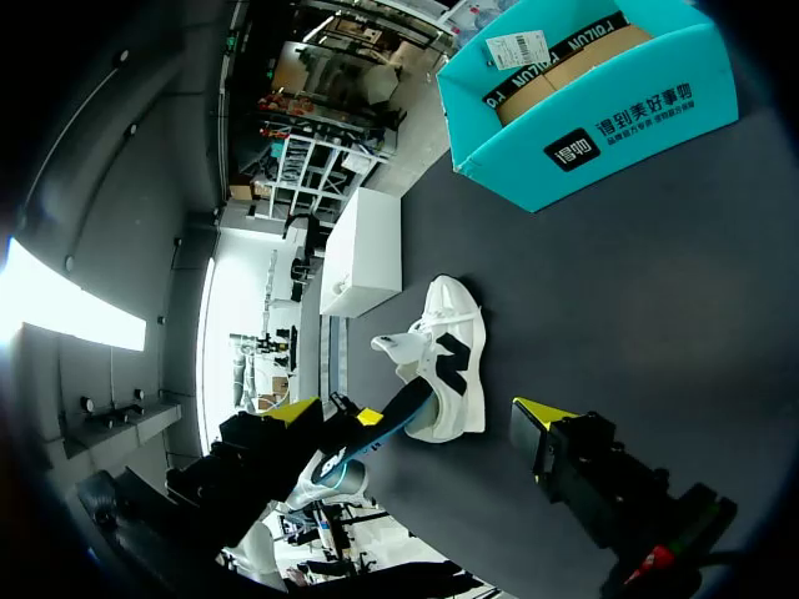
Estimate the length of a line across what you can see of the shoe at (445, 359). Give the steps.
True size ~ 14.8 cm
Edges: (400, 377), (484, 344)
Size in pixels = sqrt((484 - 400)**2 + (377 - 344)**2) = 90 px
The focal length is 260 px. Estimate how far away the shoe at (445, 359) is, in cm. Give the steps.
Distance = focal length * true size / size in pixels = 260 * 14.8 / 90 = 42.8 cm
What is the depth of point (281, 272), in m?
4.250
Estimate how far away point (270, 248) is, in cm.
441.8
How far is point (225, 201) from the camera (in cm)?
401.1
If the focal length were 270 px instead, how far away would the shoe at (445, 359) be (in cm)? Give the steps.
Distance = focal length * true size / size in pixels = 270 * 14.8 / 90 = 44.4 cm
